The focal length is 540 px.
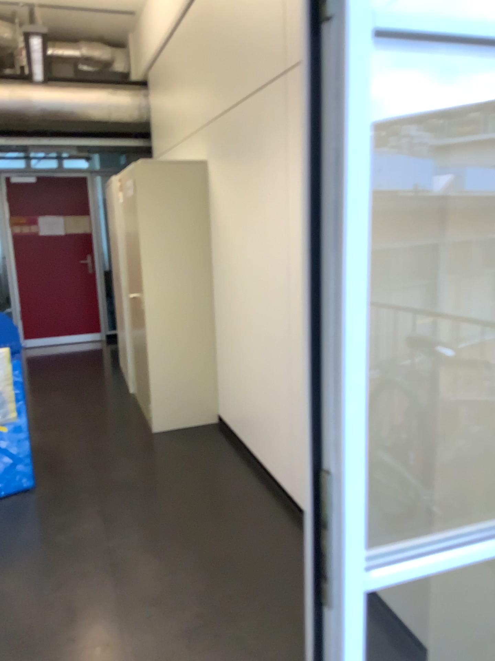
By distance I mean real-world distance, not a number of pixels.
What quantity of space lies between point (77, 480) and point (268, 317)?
1485 millimetres

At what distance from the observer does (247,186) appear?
3043 millimetres

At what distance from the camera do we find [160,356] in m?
3.84

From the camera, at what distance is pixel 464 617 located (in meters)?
1.56

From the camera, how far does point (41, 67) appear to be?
3.83 m

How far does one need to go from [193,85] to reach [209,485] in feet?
9.45

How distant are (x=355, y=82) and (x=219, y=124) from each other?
2985mm

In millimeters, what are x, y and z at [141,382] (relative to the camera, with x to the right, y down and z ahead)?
(-852, 479, 4383)

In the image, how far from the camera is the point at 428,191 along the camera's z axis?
1.60 m

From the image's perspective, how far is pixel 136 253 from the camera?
13.0 ft

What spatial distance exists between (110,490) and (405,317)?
2.05m

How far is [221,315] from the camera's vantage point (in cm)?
385

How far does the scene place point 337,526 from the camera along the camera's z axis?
0.80 m

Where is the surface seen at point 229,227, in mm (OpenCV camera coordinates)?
(-109, -618, 3471)

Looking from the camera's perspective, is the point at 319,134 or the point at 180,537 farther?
the point at 180,537

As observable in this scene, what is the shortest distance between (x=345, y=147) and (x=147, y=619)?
1979 millimetres

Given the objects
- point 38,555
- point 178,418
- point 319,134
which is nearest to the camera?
point 319,134

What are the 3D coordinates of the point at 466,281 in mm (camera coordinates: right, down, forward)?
(619, -117, 1513)

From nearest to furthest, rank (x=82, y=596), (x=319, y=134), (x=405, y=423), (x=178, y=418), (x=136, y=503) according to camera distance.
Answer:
(x=319, y=134) → (x=405, y=423) → (x=82, y=596) → (x=136, y=503) → (x=178, y=418)

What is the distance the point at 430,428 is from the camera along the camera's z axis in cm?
168

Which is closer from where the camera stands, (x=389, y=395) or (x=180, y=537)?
(x=389, y=395)

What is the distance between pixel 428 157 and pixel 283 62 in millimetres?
1138

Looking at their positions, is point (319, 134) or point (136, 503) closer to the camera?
point (319, 134)
